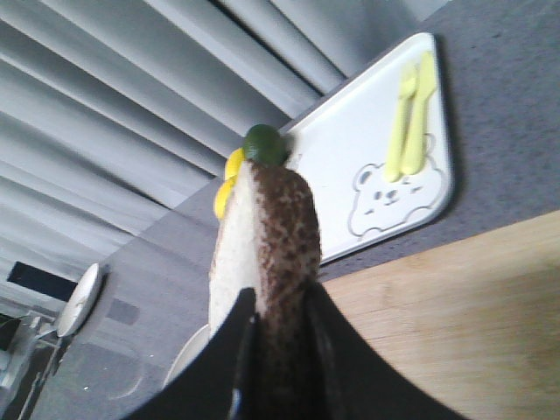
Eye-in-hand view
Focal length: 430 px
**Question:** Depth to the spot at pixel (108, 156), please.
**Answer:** 35.4 in

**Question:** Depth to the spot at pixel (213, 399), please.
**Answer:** 2.6 in

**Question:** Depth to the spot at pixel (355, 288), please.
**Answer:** 14.7 in

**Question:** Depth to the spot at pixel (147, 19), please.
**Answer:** 25.5 in

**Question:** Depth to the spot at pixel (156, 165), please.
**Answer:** 35.3 in

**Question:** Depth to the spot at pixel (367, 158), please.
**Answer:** 19.1 in

